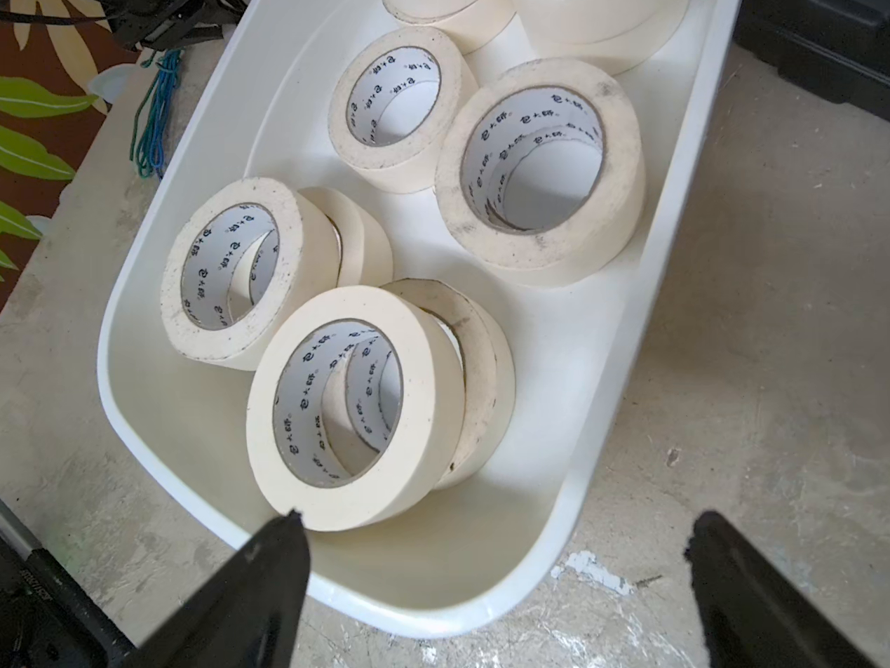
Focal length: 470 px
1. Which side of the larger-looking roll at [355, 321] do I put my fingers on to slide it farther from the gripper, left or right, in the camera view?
right
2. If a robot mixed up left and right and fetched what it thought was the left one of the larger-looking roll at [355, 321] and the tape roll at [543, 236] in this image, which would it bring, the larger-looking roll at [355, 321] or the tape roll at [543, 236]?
the tape roll
